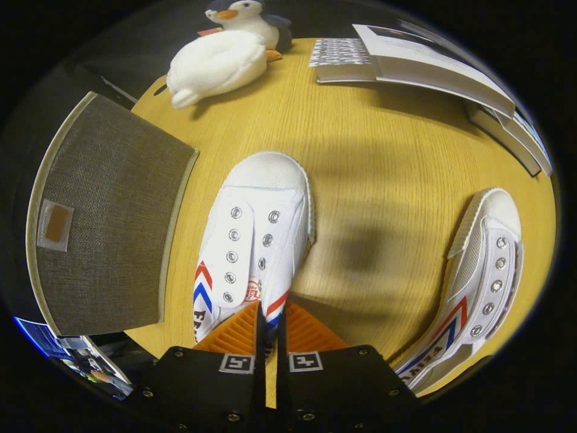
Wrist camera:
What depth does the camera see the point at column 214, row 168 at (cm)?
21.5 cm or so.
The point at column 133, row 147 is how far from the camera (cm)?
It's about 13.3 cm away.
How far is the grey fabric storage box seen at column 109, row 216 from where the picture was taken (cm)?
12.3 cm or so.
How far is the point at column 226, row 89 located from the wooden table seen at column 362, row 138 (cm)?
Roughly 18.6 cm.
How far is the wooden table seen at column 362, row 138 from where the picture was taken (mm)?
Looks like 178 mm.
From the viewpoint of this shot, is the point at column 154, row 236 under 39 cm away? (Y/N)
Y
